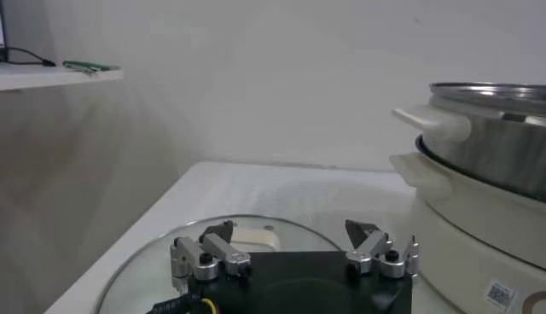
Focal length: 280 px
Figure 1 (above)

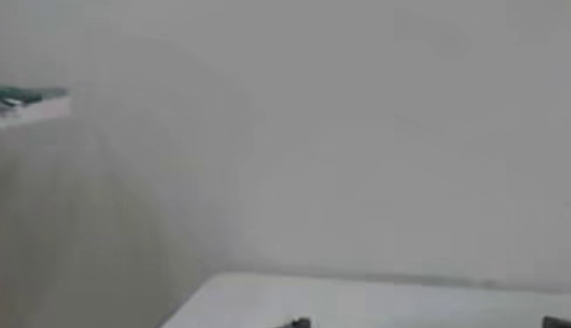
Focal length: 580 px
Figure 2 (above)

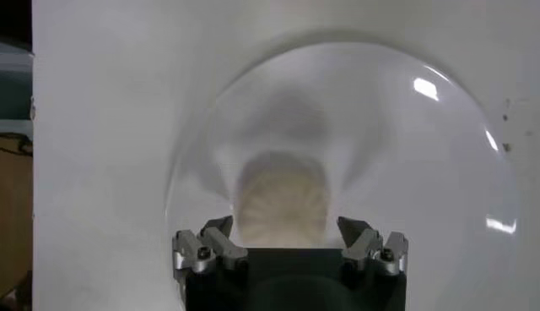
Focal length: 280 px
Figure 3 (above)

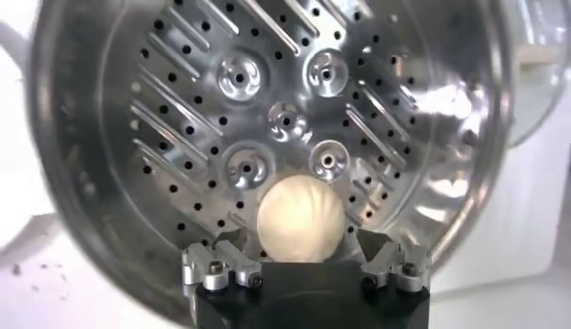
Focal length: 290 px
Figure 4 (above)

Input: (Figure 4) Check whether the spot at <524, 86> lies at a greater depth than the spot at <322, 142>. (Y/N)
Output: Y
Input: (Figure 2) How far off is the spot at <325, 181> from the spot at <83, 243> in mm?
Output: approx 319 mm
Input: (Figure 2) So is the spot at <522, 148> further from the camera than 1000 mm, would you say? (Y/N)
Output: N
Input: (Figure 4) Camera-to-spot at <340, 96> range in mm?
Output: About 253 mm.
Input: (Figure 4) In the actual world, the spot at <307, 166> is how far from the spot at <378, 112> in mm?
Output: About 85 mm apart.
